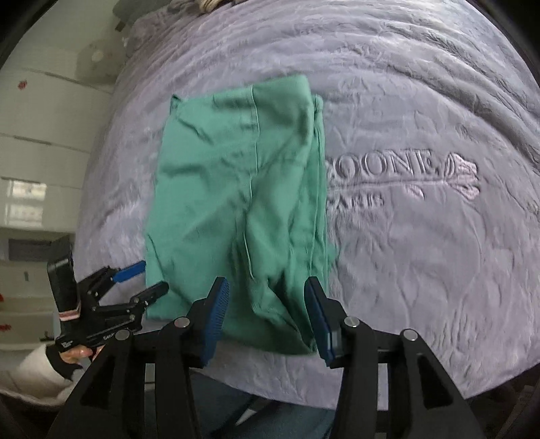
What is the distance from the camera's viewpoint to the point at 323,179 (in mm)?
173

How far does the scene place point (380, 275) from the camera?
0.480ft

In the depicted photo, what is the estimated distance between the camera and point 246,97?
0.20 metres

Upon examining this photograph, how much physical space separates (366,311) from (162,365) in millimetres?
148

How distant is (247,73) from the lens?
25.6 centimetres

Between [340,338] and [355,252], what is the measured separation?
0.340 feet

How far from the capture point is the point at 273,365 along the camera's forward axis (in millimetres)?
170

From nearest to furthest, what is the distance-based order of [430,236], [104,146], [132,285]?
[430,236], [132,285], [104,146]

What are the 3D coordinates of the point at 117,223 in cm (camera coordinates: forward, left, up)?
(41.2, 35.5, 1.6)

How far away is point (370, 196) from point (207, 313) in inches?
6.05

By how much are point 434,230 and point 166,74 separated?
650 millimetres

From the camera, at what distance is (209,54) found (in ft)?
1.04

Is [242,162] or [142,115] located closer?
[242,162]

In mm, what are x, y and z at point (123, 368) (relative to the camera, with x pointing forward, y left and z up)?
(48, 49, -48)

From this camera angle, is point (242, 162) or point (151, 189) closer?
point (242, 162)

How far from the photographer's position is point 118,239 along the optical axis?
396 mm

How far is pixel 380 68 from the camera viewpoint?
0.16 metres

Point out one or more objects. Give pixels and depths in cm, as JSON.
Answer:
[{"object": "bedspread", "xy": [438, 270], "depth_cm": 12.2}]
